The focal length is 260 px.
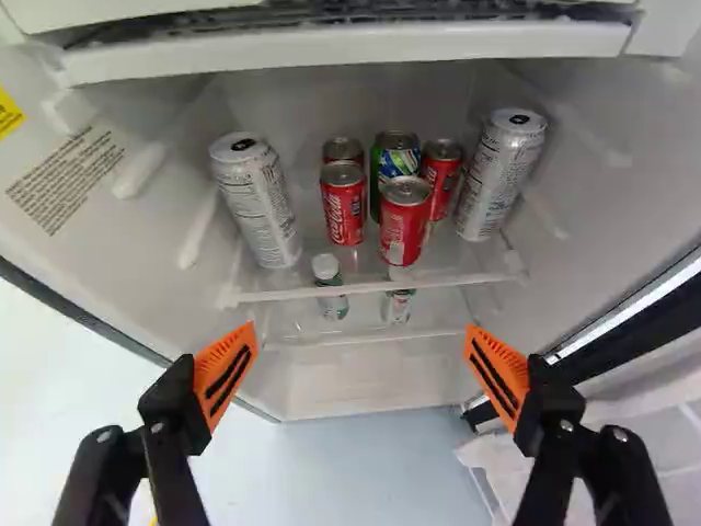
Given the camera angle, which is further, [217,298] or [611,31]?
[217,298]

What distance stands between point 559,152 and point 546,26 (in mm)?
159

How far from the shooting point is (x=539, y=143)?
10.35 inches

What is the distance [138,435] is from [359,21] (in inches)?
8.78

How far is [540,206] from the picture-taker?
30.1 cm

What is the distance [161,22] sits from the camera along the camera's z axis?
134 millimetres

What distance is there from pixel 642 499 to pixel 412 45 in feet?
0.74

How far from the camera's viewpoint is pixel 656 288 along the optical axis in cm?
20.0

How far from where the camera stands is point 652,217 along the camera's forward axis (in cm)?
19.0

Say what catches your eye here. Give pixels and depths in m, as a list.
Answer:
- green can (393, 159): 0.315 m
- small white-capped bottle (334, 308): 0.466 m

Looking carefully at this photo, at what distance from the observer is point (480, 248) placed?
0.38 meters

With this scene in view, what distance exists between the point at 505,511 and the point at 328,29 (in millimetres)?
751

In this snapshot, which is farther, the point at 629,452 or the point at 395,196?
the point at 395,196

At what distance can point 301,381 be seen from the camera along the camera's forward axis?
0.62 metres

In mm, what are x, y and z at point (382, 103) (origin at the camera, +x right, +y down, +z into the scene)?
(33, -280, 422)

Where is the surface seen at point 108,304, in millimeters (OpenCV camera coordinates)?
(-181, 20, 183)

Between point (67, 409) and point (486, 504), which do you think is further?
point (67, 409)

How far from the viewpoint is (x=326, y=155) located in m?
0.34
